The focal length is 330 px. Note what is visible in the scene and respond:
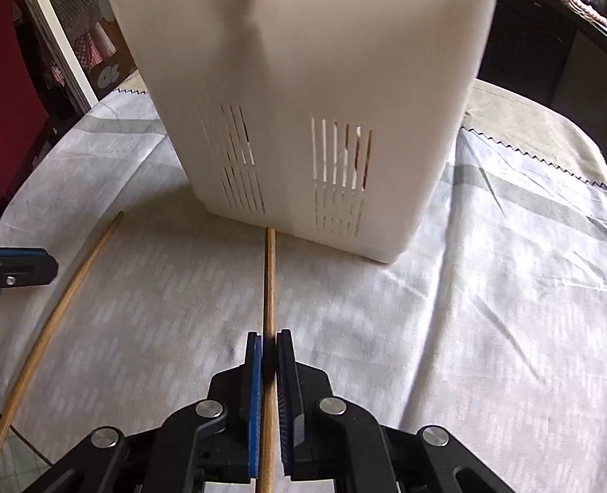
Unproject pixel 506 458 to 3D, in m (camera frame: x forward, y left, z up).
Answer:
(0.127, -0.115, -0.111)

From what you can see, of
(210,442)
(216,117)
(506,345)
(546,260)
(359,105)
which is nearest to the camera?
(210,442)

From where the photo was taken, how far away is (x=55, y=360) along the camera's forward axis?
16.1 centimetres

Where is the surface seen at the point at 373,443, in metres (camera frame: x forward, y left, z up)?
(0.064, -0.017, -0.044)

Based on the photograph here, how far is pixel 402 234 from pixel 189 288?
4.88 inches

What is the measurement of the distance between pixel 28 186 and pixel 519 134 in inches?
19.55

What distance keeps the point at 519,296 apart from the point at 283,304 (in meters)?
0.149

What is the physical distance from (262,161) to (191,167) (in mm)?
51

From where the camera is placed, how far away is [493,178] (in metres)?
0.228

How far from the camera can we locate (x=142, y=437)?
65 millimetres

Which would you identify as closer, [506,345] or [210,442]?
[210,442]

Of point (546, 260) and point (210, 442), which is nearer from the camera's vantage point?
point (210, 442)

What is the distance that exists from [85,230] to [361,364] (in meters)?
0.218

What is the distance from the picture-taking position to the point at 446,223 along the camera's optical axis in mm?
206

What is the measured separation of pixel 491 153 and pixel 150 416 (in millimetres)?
312

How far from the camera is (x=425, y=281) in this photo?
185mm

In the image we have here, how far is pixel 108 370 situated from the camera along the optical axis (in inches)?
6.29

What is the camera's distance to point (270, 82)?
10.8cm

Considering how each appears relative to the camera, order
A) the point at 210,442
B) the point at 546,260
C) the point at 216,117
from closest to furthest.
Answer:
the point at 210,442
the point at 216,117
the point at 546,260

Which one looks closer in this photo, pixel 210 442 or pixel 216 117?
pixel 210 442

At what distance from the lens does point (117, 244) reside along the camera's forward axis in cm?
20.7

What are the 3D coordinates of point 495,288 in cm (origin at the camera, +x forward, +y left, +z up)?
(18.0, -12.0, -2.4)

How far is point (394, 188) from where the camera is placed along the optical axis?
13.4 cm
